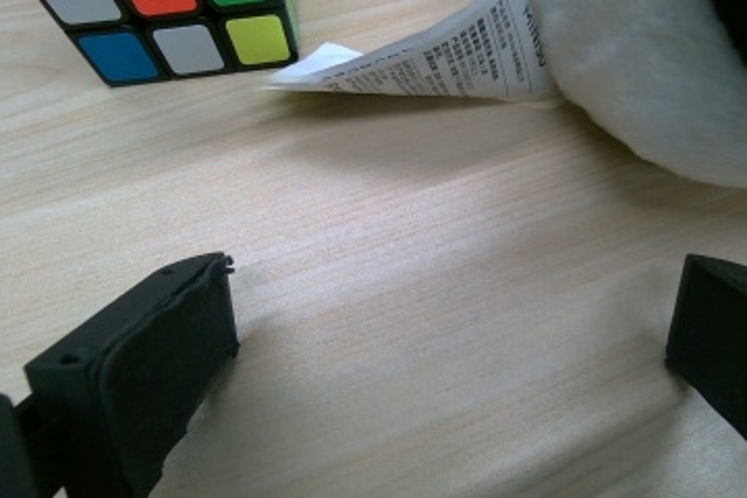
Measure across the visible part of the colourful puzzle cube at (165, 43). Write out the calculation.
Physical span ≈ 5.7 cm
Endpoints: (73, 43), (295, 43)
Apparent span = 295 - 73 = 222 px
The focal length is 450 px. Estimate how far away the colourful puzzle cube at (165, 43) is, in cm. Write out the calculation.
Depth = focal length × physical span / apparent span = 450 × 5.7 / 222 = 11.6 cm
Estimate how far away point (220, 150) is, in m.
0.120
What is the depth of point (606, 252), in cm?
10.7
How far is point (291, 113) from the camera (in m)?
0.126
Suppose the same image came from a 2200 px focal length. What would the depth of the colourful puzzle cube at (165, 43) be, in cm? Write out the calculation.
Depth = focal length × physical span / apparent span = 2200 × 5.7 / 222 = 56.5 cm
